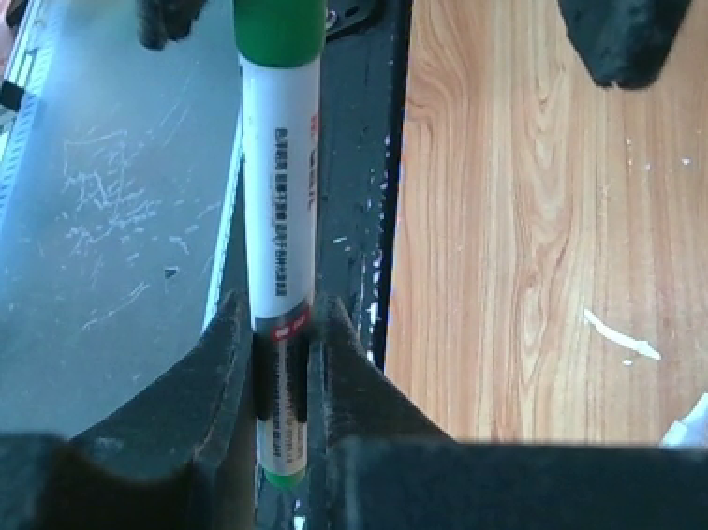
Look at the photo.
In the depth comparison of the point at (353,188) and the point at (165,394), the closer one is the point at (165,394).
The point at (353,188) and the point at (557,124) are 0.118 m apart.
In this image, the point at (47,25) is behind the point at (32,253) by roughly 0.179 m.
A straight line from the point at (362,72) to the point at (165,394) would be 0.359 m long.
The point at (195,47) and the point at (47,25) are 0.342 m apart.
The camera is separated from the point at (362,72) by 0.426 m.
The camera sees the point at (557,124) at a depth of 0.330 m.
